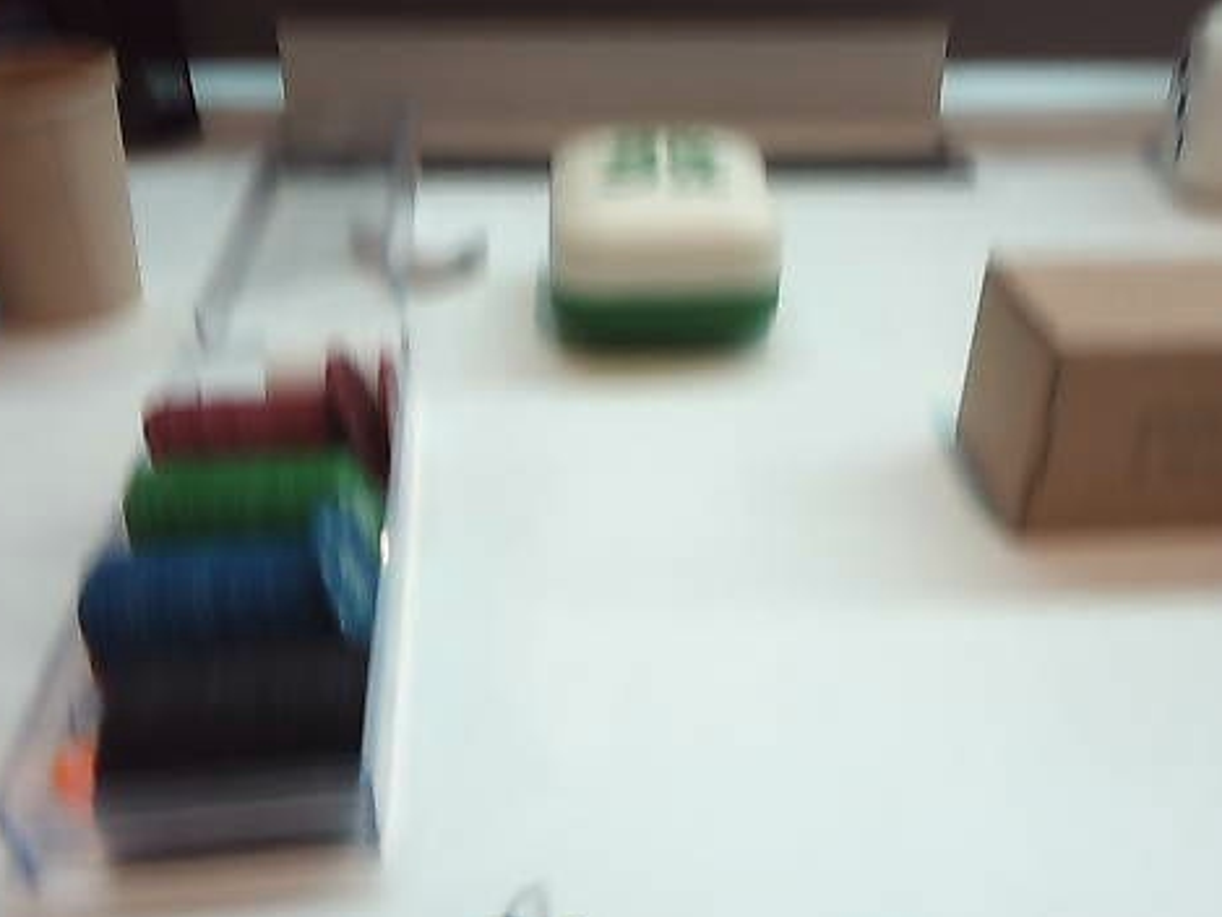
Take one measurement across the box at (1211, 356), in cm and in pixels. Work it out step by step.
Real size ≈ 7.8 cm
Edge pixels: (1211, 261), (1211, 522)
Size in the image = 522 - 261 = 261 px
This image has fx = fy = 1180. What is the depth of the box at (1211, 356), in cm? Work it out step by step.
Depth = focal length * real size / size in the image = 1180 * 7.8 / 261 = 35.3 cm
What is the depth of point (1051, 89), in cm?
72.5
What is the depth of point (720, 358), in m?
0.449
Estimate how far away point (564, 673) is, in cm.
30.5
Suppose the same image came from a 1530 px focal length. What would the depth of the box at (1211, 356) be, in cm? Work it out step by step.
Depth = focal length * real size / size in the image = 1530 * 7.8 / 261 = 45.7 cm
